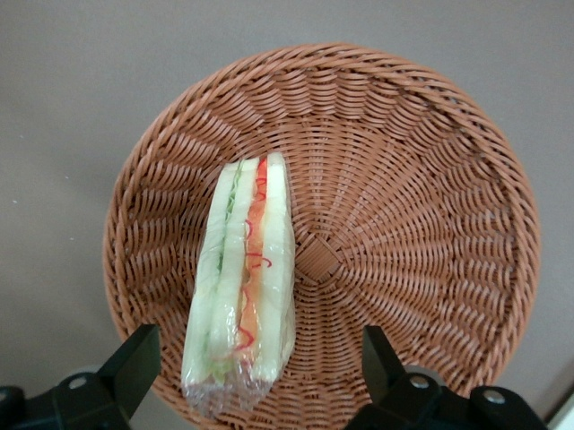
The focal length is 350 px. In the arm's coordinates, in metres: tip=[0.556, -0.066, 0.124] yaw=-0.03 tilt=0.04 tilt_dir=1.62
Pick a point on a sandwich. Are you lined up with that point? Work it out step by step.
Sandwich: pixel (243, 287)
Where the gripper would land: (265, 320)
Error right in the picture ≈ -0.012 m
Error up in the picture ≈ 0.014 m
Picture right, in the arm's axes = (cos(yaw), sin(yaw)) = (cos(-0.03), sin(-0.03)) = (1.000, -0.030)
Picture up, in the arm's axes = (-sin(yaw), cos(yaw)) = (0.030, 1.000)
Move = error right · picture right + error up · picture up = -0.012 · (1.000, -0.030) + 0.014 · (0.030, 1.000) = (-0.012, 0.014) m
Target = tip + move = (0.556, -0.066) + (-0.012, 0.014) = (0.544, -0.052) m
Distance to move = √((-0.012)² + 0.014²) = 0.018 m
Lined up (within 0.02 m)? 0.018 < 0.02, so yes
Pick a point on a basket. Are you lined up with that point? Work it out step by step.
Basket: pixel (422, 224)
Where the gripper would land: (265, 320)
Error right in the picture ≈ 0.115 m
Error up in the picture ≈ 0.034 m
Picture right, in the arm's axes = (cos(yaw), sin(yaw)) = (cos(-0.03), sin(-0.03)) = (1.000, -0.030)
Picture up, in the arm's axes = (-sin(yaw), cos(yaw)) = (0.030, 1.000)
Move = error right · picture right + error up · picture up = 0.115 · (1.000, -0.030) + 0.034 · (0.030, 1.000) = (0.116, 0.031) m
Target = tip + move = (0.556, -0.066) + (0.116, 0.031) = (0.672, -0.035) m
Distance to move = √(0.116² + 0.031²) = 0.120 m
Lined up (within 0.02 m)? 0.120 ≥ 0.02, so no
